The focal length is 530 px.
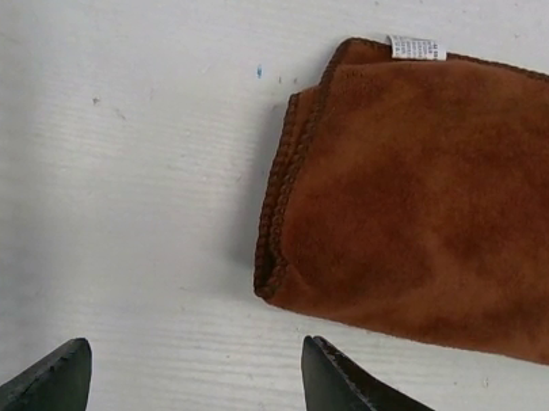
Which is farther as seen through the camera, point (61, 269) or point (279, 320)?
point (279, 320)

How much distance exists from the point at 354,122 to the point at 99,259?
0.442ft

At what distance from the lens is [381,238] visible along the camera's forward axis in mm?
257

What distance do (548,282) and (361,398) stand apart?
218 mm

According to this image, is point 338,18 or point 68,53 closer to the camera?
point 68,53

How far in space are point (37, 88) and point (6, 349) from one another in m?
0.12

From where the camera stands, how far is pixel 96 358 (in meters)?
0.24

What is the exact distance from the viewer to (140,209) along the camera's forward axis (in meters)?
0.24

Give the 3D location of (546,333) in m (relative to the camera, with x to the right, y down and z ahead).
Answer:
(0.140, 0.066, 0.279)

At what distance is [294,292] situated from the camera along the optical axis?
244mm

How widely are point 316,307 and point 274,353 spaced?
0.04 metres

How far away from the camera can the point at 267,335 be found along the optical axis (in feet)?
0.85

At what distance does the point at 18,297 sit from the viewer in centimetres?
23.3

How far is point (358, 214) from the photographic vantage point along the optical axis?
0.26 meters

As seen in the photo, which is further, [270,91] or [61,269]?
[270,91]

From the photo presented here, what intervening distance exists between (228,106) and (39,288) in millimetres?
123

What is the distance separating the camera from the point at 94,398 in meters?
0.24

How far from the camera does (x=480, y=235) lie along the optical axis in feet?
0.88

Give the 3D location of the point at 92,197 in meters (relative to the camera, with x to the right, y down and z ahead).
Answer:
(-0.084, -0.004, 0.240)

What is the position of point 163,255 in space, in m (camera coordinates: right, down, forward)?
(-0.053, 0.024, 0.247)

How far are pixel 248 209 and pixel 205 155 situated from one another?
3.3cm
